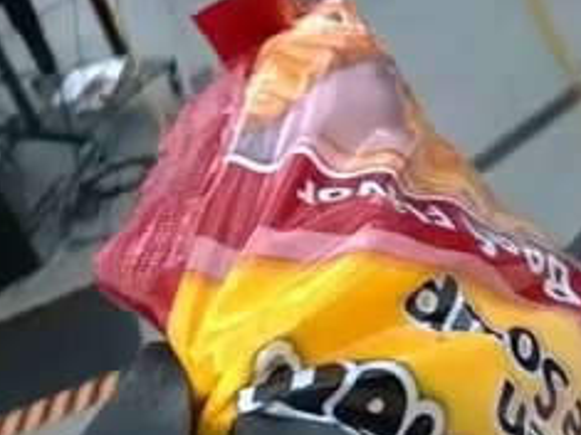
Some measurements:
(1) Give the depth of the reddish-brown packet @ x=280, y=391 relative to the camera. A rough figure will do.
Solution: ~3 in
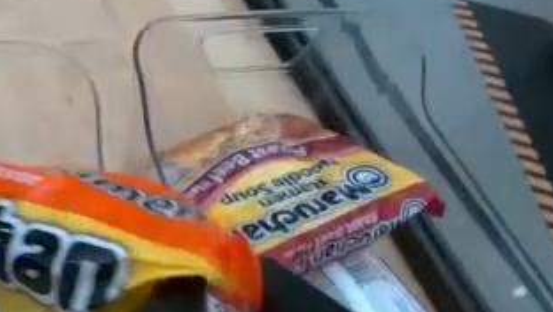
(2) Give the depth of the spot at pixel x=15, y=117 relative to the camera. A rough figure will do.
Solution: ~13 in
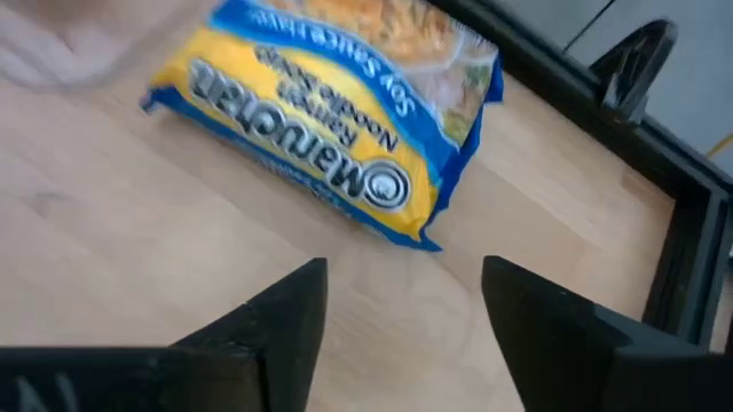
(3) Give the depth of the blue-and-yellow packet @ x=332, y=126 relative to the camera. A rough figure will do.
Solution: ~6 in
